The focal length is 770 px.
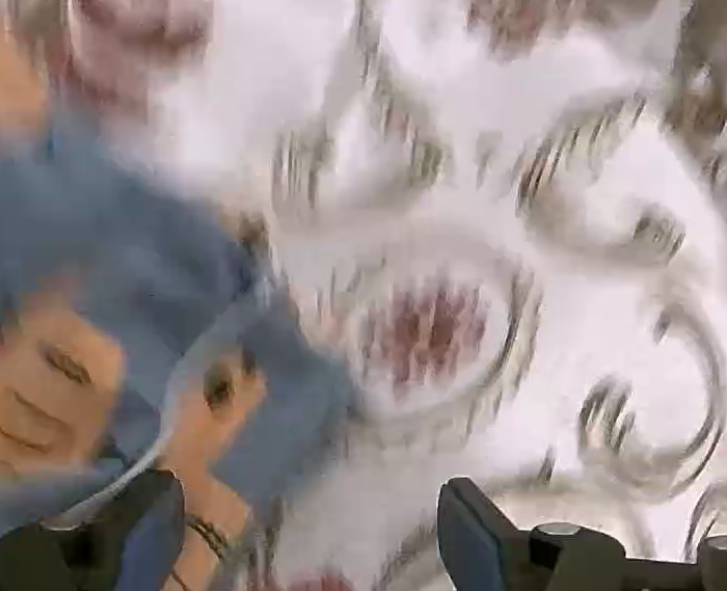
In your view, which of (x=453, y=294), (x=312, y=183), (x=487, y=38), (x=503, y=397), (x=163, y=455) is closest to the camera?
(x=163, y=455)

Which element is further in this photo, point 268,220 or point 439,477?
point 268,220

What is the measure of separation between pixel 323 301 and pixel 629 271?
9.9 centimetres

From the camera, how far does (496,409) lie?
0.655 ft

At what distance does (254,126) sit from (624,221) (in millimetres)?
133

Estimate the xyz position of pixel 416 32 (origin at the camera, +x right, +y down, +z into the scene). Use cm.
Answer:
(2.6, -12.1, 34.5)

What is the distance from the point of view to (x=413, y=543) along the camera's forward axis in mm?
174

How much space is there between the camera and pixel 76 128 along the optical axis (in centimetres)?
21.0

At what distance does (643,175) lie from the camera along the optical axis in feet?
0.923

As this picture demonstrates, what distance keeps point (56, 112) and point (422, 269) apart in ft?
0.392

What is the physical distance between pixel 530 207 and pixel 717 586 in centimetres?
20.4

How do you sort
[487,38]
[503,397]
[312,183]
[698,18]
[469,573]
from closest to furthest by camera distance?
[469,573] → [503,397] → [312,183] → [487,38] → [698,18]

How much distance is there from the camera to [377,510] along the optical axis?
0.179 m

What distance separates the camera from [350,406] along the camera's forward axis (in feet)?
0.650

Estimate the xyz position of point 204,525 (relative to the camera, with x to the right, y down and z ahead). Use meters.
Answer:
(-0.034, 0.049, 0.160)

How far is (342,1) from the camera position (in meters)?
0.306

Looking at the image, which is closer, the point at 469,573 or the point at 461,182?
the point at 469,573

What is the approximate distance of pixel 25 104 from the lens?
0.668ft

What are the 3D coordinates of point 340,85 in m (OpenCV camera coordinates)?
(-0.008, -0.080, 0.290)

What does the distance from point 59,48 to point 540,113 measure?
7.46 inches

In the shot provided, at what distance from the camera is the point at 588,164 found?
0.934ft

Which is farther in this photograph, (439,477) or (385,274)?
(385,274)

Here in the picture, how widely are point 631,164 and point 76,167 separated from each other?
20.0cm
